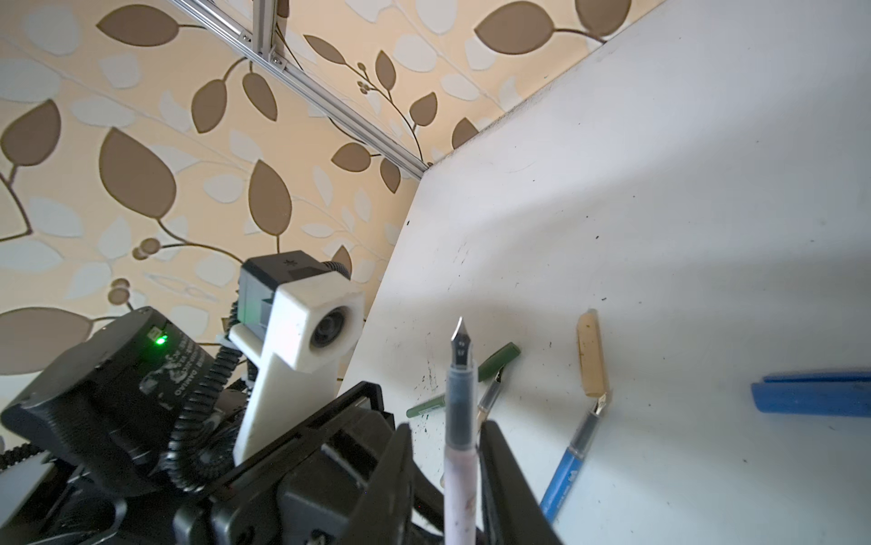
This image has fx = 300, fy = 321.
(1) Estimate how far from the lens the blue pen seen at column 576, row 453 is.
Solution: 20.8 centimetres.
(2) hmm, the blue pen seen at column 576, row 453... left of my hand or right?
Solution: Right.
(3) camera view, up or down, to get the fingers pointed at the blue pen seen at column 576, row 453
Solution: Down.
